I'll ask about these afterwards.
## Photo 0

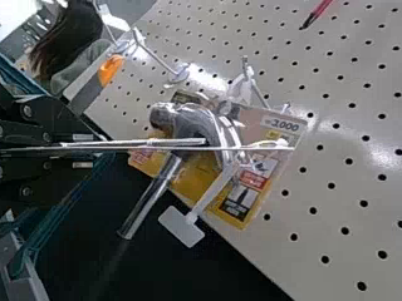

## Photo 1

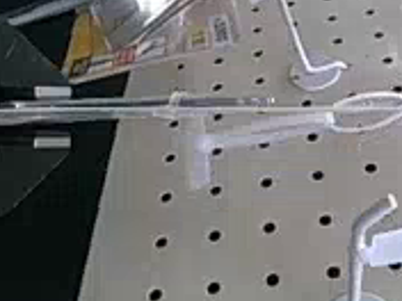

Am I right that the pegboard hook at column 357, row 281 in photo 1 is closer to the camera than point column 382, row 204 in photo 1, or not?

nope

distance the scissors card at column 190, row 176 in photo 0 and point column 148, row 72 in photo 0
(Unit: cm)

In the real scene, the scissors card at column 190, row 176 in photo 0 and point column 148, row 72 in photo 0 are separated by 29.4cm, point to point.

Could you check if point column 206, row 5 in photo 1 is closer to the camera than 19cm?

nope

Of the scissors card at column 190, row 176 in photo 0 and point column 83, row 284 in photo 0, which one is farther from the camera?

Out of point column 83, row 284 in photo 0 and the scissors card at column 190, row 176 in photo 0, the one further from the camera is point column 83, row 284 in photo 0.

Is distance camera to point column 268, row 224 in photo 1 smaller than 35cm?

yep

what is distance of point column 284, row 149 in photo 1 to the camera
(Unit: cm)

The distance between the camera and point column 284, row 149 in photo 1 comes out to 29.6cm.

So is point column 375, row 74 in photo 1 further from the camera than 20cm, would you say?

yep

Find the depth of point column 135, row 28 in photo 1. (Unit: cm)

The camera sees point column 135, row 28 in photo 1 at a depth of 25.7cm.

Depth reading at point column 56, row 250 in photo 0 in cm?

The distance between the lens and point column 56, row 250 in photo 0 is 36.9cm.

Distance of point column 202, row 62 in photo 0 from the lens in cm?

The depth of point column 202, row 62 in photo 0 is 41.0cm.

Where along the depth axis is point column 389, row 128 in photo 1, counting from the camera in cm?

From where the picture was taken, point column 389, row 128 in photo 1 is about 28.5cm away.

